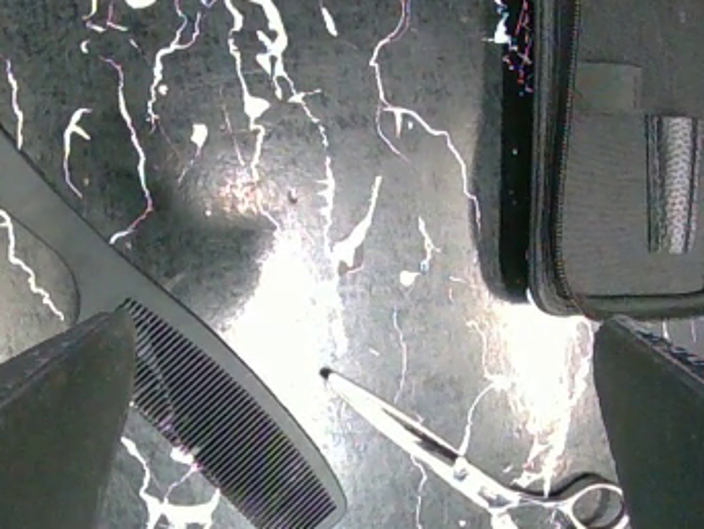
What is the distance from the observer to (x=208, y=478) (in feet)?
0.919

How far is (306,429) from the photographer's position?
11.39 inches

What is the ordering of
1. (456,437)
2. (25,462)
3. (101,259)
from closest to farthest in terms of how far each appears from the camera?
(25,462)
(101,259)
(456,437)

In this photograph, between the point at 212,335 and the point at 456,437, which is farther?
the point at 456,437

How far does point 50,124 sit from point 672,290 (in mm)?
242

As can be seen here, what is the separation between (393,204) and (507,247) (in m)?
0.051

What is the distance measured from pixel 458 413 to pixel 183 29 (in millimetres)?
172

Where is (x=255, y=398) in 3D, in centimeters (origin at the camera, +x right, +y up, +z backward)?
(-3.3, -4.7, -28.1)

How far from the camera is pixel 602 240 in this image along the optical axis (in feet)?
0.990

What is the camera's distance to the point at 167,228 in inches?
10.43

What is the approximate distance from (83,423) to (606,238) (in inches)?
8.97

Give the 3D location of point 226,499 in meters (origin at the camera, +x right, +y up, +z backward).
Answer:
(-0.044, -0.082, -0.283)

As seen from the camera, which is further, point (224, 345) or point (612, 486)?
point (612, 486)

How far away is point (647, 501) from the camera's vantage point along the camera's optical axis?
0.404ft

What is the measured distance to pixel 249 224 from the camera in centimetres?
27.4

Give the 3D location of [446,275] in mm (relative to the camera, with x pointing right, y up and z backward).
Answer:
(35, -4, -299)

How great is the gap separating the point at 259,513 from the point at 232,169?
12.2 cm

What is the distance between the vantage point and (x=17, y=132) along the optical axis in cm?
24.7

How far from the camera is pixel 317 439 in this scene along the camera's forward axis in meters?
0.291

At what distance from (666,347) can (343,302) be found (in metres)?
0.172

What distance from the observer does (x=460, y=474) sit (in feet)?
1.008

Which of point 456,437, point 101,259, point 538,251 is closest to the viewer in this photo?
point 101,259

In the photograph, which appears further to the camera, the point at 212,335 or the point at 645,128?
the point at 645,128
